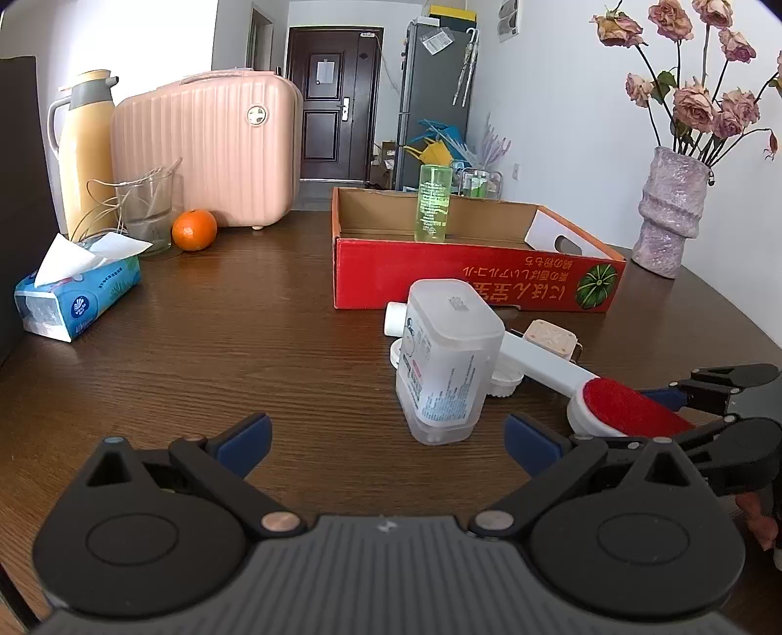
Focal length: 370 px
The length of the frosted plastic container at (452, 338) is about 10.2 centimetres.
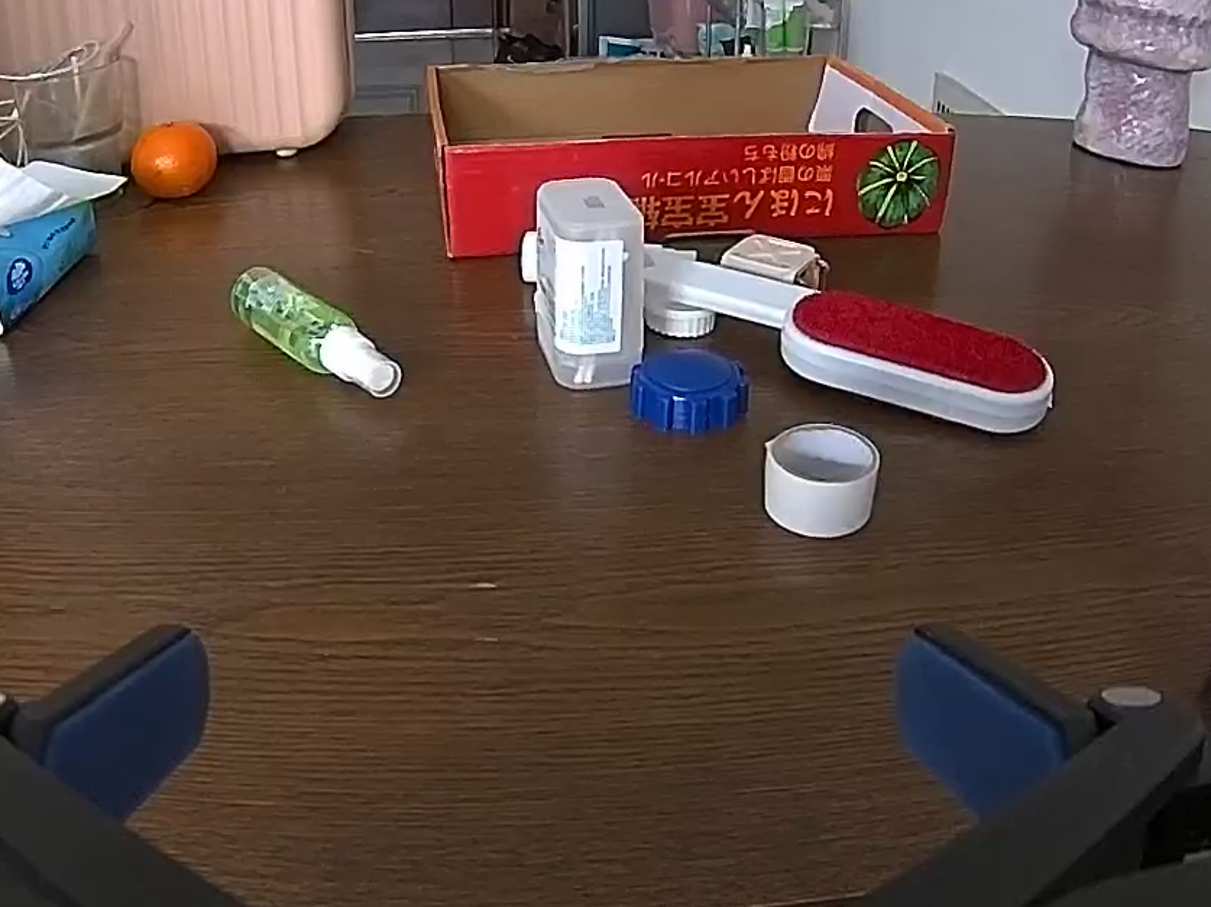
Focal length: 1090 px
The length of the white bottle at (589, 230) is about 10.0 centimetres.
